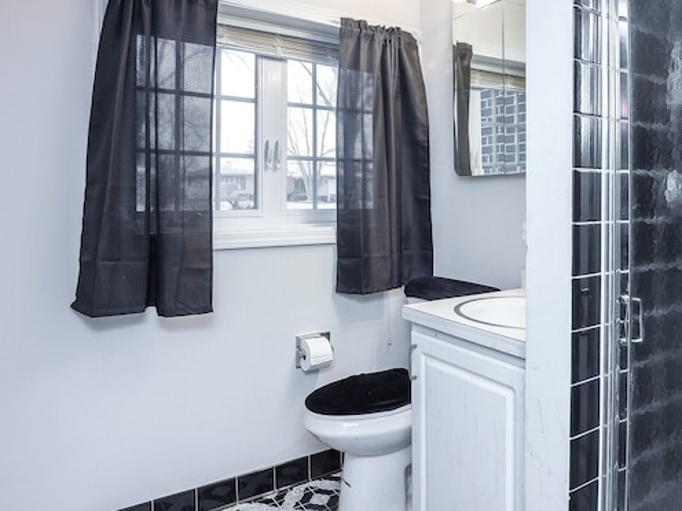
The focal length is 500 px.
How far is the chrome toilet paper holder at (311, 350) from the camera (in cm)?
206.8
